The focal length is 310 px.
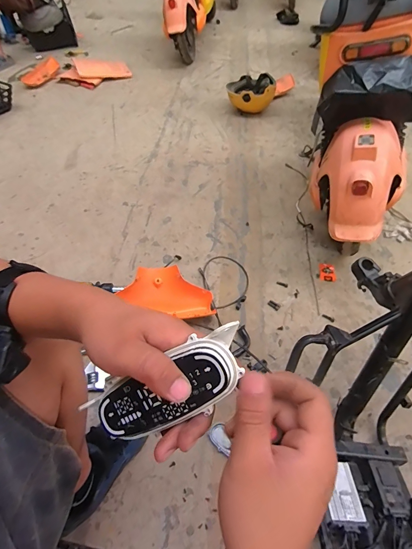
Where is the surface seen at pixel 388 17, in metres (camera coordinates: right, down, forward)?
(0.439, -0.618, 0.743)

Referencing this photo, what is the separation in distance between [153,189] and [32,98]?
1112 millimetres

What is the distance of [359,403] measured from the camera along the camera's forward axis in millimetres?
670

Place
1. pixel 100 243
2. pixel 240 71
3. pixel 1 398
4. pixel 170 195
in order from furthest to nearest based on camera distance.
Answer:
pixel 240 71
pixel 170 195
pixel 100 243
pixel 1 398

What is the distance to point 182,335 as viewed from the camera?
0.24 metres

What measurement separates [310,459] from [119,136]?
1631 millimetres

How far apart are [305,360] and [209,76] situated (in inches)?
78.59

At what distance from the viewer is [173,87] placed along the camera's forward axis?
1.93 metres

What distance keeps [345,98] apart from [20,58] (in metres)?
2.27

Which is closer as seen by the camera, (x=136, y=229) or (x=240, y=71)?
(x=136, y=229)

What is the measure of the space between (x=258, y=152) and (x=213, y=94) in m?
0.66

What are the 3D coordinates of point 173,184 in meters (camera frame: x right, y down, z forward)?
(-0.138, -0.381, 1.315)

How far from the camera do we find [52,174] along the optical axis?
1.31 meters

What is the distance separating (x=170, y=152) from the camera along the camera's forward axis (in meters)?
1.48

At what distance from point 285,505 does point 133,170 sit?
1.36m

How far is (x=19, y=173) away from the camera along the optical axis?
1299 mm

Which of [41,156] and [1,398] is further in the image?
[41,156]

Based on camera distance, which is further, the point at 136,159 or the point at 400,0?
the point at 136,159

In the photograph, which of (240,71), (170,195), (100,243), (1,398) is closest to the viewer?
(1,398)

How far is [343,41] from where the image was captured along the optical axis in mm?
805

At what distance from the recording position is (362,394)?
65.6 centimetres

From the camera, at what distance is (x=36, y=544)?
38.8 centimetres

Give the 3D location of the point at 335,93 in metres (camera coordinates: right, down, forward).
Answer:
(0.340, -0.476, 0.814)
